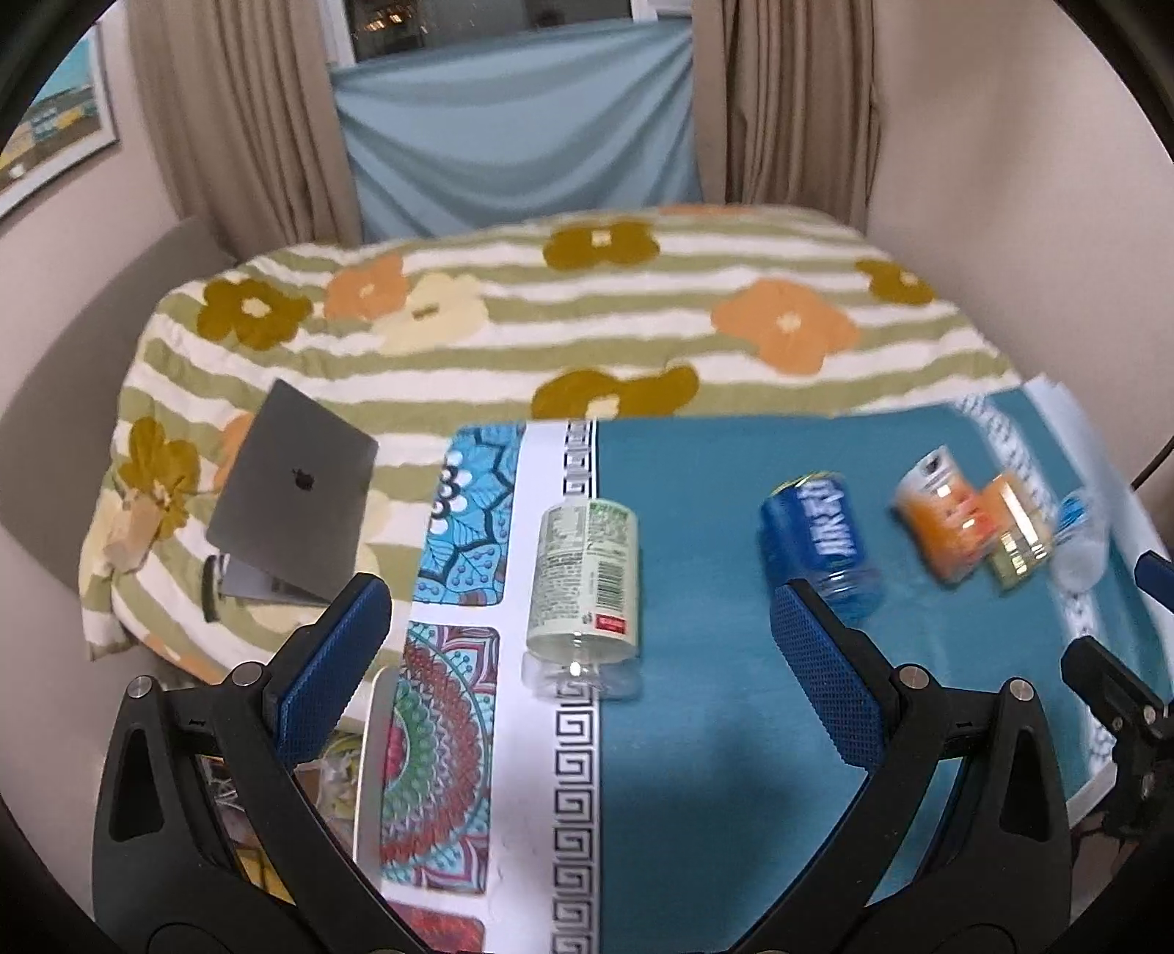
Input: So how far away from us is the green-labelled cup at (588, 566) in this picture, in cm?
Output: 23.2
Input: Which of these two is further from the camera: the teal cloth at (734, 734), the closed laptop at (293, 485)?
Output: closed laptop
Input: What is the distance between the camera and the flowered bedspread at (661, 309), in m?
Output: 0.793
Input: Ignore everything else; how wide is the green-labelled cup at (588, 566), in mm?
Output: 56
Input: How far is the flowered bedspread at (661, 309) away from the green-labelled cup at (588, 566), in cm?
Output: 66.2
